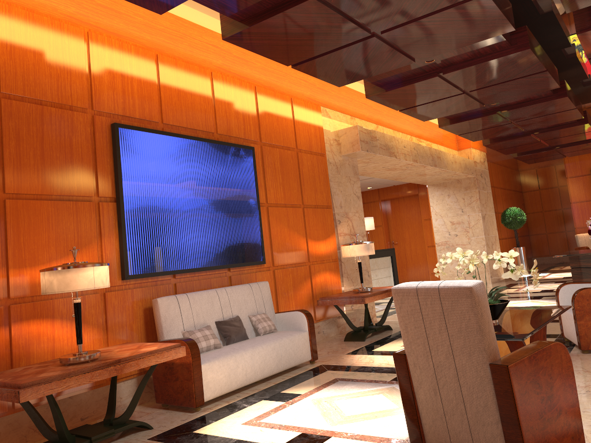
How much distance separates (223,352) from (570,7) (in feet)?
15.3

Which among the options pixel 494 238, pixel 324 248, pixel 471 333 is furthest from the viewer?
pixel 494 238

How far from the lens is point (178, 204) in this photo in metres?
5.22

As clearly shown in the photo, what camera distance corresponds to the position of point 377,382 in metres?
4.53

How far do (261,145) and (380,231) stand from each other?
10.1 m

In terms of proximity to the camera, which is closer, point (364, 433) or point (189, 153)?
point (364, 433)

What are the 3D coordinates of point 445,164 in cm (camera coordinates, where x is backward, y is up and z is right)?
(-1137, 81, 334)

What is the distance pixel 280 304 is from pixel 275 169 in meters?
1.75

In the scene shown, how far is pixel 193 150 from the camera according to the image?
18.1ft

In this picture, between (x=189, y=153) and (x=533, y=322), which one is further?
(x=189, y=153)

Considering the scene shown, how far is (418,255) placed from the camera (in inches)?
619

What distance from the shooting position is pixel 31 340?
12.8ft

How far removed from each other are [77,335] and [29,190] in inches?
50.2

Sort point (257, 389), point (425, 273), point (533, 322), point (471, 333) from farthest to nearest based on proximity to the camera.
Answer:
point (425, 273), point (257, 389), point (533, 322), point (471, 333)

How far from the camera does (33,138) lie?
13.6 feet

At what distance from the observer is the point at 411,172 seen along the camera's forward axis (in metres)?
11.1

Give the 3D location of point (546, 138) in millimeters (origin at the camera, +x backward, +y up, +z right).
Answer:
(-11861, 1446, 5816)

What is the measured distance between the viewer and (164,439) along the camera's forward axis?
3588mm

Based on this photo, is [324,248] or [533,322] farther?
[324,248]

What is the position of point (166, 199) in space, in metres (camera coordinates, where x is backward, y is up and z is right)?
(-5.10, 0.01, -1.29)

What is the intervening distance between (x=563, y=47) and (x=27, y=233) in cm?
845

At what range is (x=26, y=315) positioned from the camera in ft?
12.8

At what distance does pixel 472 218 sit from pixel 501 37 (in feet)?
26.4
